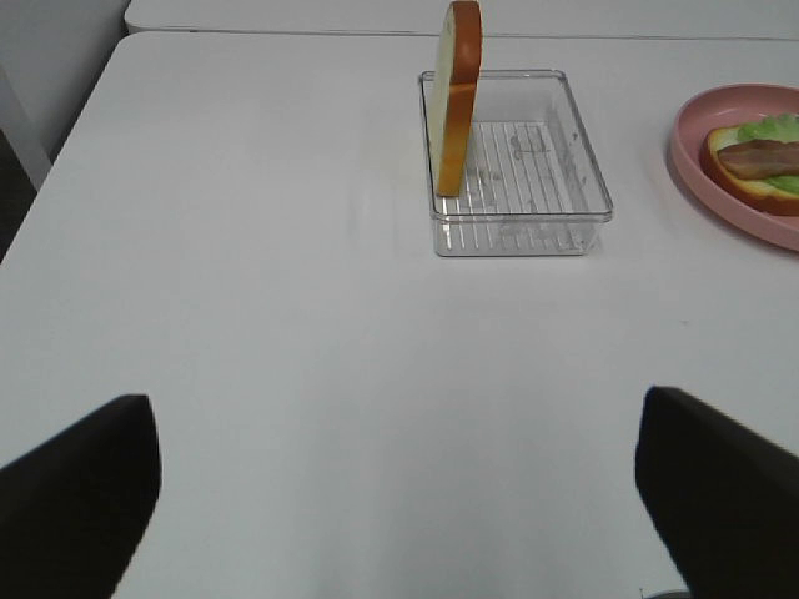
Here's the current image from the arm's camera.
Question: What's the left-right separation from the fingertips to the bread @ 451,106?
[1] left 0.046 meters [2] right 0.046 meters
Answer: 2

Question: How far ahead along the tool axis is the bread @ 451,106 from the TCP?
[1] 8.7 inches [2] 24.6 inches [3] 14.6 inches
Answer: 3

